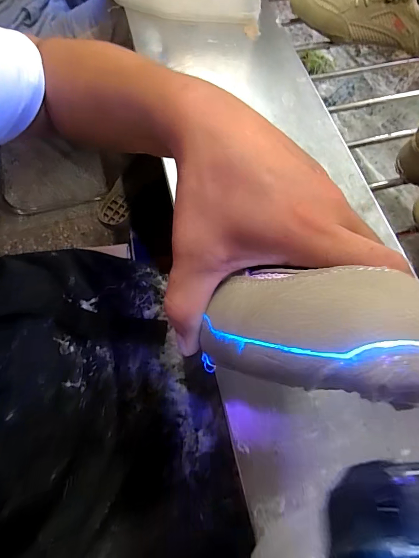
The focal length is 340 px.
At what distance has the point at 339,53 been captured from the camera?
72.5 centimetres

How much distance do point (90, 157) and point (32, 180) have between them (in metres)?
0.222

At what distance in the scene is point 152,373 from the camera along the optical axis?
457mm

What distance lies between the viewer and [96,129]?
258mm

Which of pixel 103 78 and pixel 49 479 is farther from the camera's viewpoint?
pixel 49 479

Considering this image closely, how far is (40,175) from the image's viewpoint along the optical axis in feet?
3.944

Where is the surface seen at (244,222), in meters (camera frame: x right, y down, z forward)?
(0.017, -0.030, 0.159)

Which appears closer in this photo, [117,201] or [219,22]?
[219,22]

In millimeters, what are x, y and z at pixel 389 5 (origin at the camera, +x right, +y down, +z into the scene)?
(275, -420, 430)

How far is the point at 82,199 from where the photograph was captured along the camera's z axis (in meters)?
1.181

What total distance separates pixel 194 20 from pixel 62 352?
1.700ft

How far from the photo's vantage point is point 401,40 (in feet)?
1.521

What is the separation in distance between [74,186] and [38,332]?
3.238 ft

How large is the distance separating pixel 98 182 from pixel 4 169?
0.345 m

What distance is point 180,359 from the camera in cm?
47.3

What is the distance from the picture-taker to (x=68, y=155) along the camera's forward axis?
48.52 inches

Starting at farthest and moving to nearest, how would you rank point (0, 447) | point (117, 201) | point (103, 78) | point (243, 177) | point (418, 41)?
point (117, 201), point (418, 41), point (0, 447), point (103, 78), point (243, 177)

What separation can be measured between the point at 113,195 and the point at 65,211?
0.491m

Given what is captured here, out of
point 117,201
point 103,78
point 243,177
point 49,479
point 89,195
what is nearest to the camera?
point 243,177

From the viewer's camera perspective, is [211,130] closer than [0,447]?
Yes

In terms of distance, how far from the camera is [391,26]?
451 millimetres

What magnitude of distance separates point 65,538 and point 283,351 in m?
0.385

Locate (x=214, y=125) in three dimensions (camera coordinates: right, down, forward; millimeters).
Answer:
(2, -83, 164)
